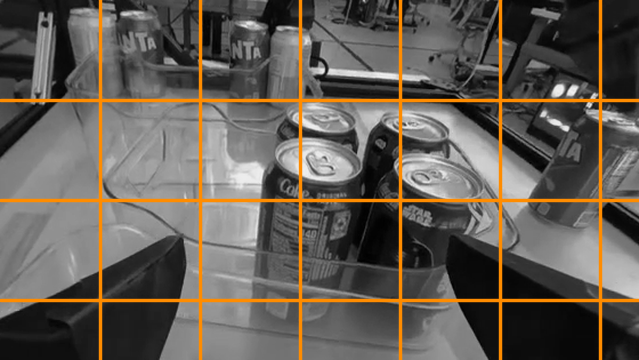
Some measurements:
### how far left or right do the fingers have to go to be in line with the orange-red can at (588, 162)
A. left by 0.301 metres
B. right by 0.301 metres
B.

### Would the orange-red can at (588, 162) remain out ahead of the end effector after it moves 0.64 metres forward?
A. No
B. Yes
A.

